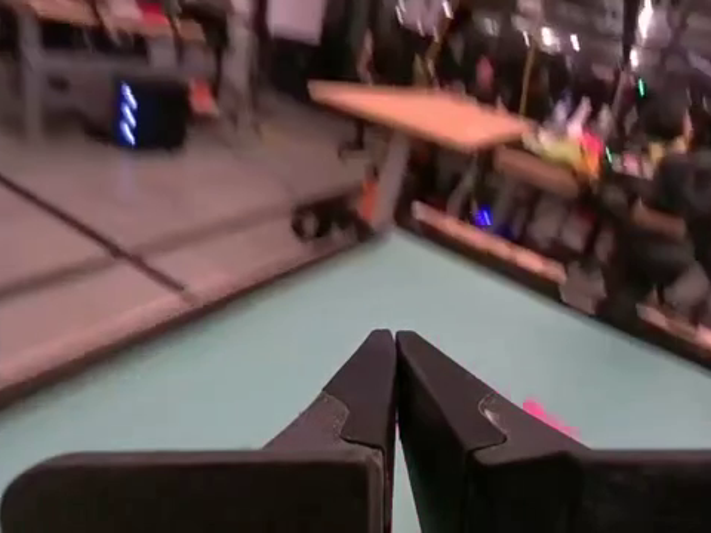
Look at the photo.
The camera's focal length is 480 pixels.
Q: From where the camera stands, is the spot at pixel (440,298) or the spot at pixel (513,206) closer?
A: the spot at pixel (440,298)
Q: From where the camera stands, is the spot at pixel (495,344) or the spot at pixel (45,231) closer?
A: the spot at pixel (495,344)
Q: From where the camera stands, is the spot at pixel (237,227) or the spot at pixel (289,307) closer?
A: the spot at pixel (289,307)
